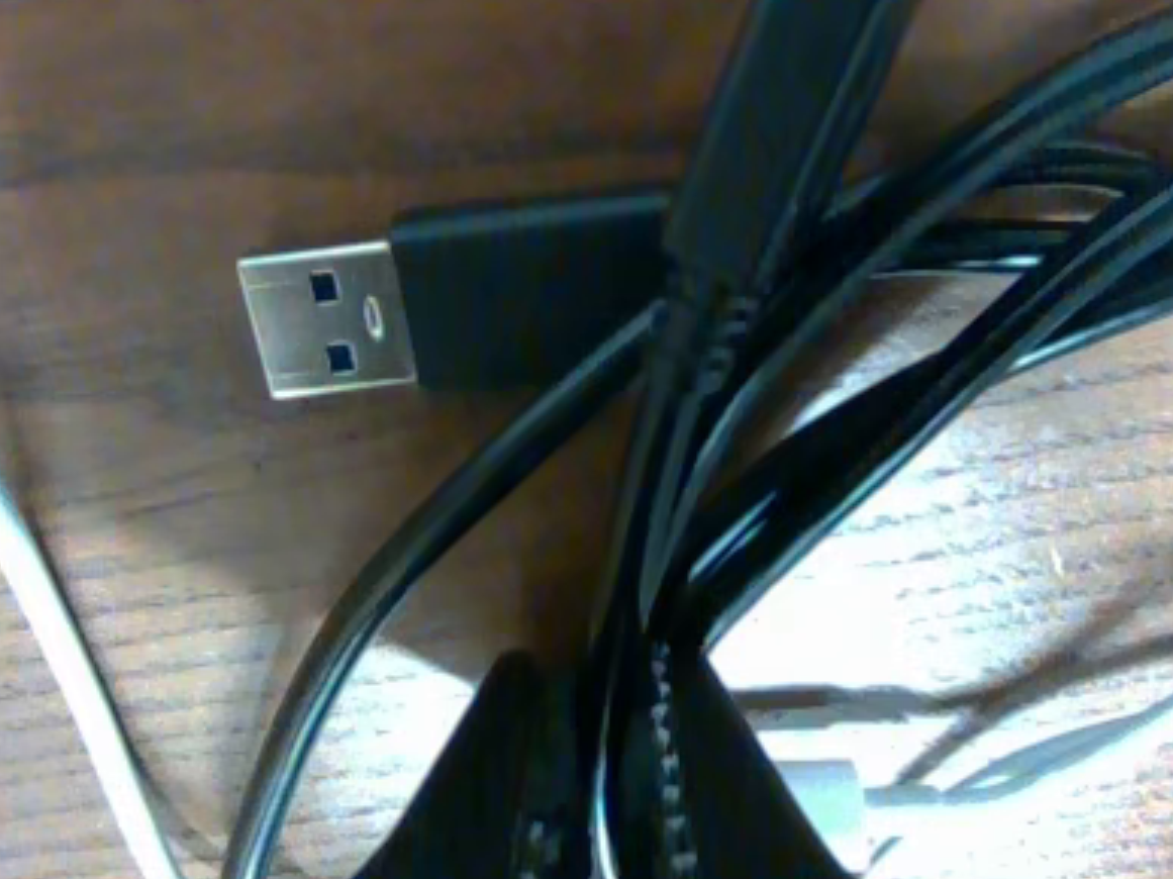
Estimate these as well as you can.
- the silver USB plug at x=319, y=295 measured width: 0.013m
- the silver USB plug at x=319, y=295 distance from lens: 0.082m
